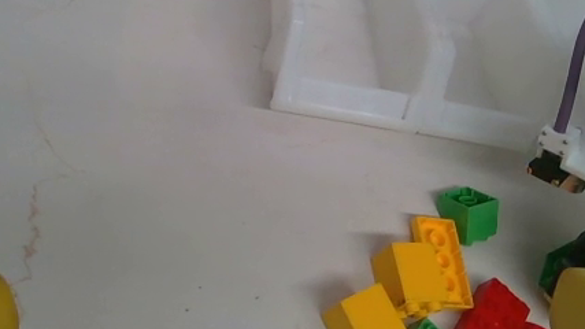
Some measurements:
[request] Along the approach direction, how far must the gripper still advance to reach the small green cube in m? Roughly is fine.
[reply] about 0.24 m
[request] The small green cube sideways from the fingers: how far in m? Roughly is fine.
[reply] 0.14 m right
